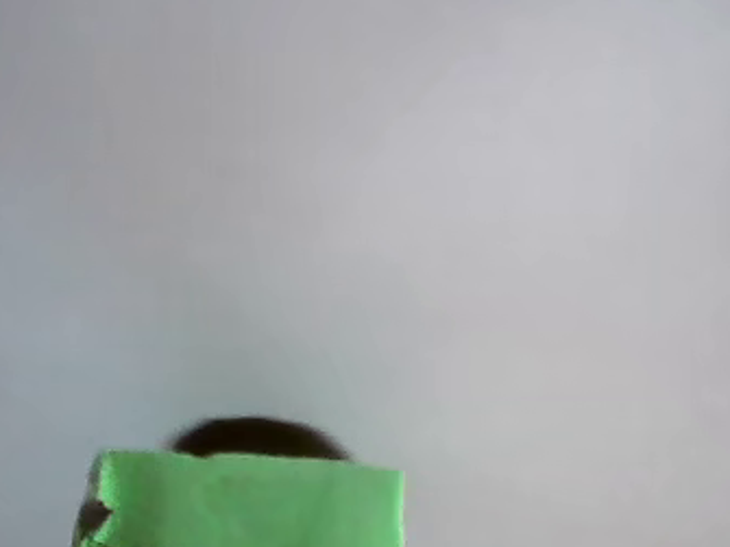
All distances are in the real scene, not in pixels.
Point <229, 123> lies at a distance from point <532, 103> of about 4 centimetres.
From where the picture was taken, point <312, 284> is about 9 centimetres away.
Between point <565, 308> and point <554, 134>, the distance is 2 centimetres.
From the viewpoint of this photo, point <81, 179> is 9 centimetres away.
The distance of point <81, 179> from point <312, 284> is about 3 centimetres.
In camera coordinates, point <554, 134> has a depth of 9 centimetres.
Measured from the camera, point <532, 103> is 9 centimetres away.
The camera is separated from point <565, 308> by 10 centimetres.
